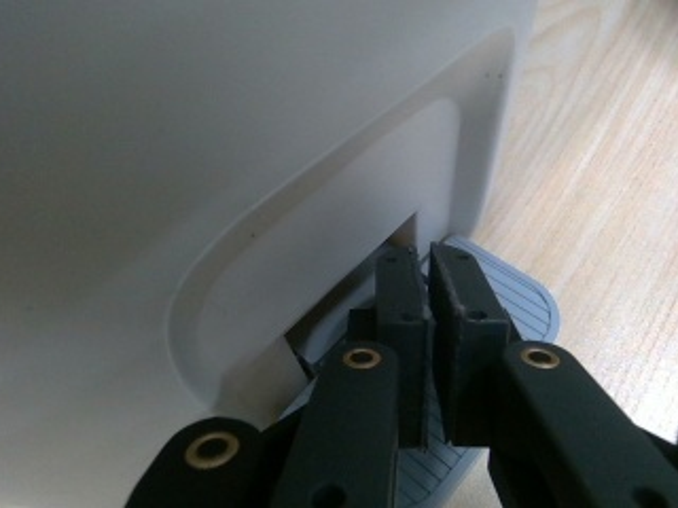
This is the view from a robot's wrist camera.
Q: Can you tell if the grey ribbed foot pedal near (526, 303) is more than 6.3 cm away from the camera?
A: yes
Q: How far is the spot at (337, 164) from the spot at (571, 280)?
A: 9.0 cm
Q: So how far is the spot at (312, 45) from the grey ribbed foot pedal near (526, 303)?
A: 8.6 cm
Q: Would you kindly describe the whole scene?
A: A black gripper with brass-coloured rings at its joints reaches towards a recessed opening in a smooth, pale grey or white object. A ribbed, blue-grey piece shaped like a pedal sticks out from the opening, partly hidden by the gripper. Light wood-grain surfacing is visible on the right.
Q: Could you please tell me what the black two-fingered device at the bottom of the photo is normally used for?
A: It is a gripper, normally used for grasping and holding objects.
Q: Which is the closer of the two, the spot at (655, 168) or the spot at (312, 45)?
A: the spot at (312, 45)
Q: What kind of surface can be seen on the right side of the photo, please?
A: A light wood-grain surface
